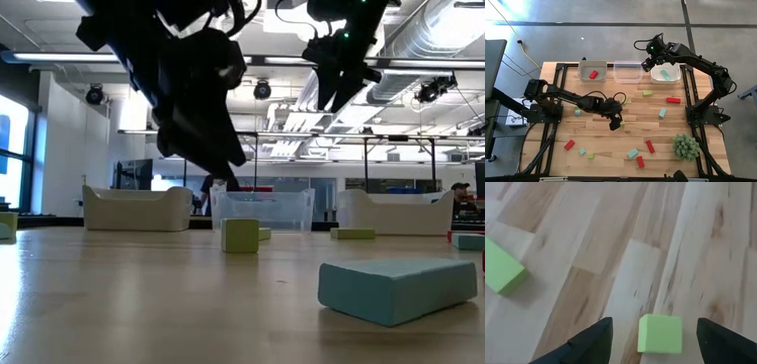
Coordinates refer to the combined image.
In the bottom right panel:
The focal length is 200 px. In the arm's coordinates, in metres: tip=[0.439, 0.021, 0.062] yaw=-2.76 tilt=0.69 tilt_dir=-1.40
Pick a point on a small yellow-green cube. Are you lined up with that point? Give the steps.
Small yellow-green cube: at (660, 333)
Spot straight below the gripper: (643, 336)
Error right in the picture ≈ 0.013 m
Error up in the picture ≈ 0.002 m
Picture right, in the arm's axes = (cos(yaw), sin(yaw)) = (cos(-2.76), sin(-2.76)) = (-0.928, -0.372)
Picture up, in the arm's axes = (-sin(yaw), cos(yaw)) = (0.372, -0.928)
Move = error right × picture right + error up × picture up = 0.013 × (-0.928, -0.372) + 0.002 × (0.372, -0.928) = (-0.011, -0.007) m
New position = tip + move = (0.439, 0.021) + (-0.011, -0.007) = (0.428, 0.014) m
Distance to move = √((-0.011)² + (-0.007)²) = 0.013 m
Lined up (within 0.02 m)? 0.013 < 0.02, so yes
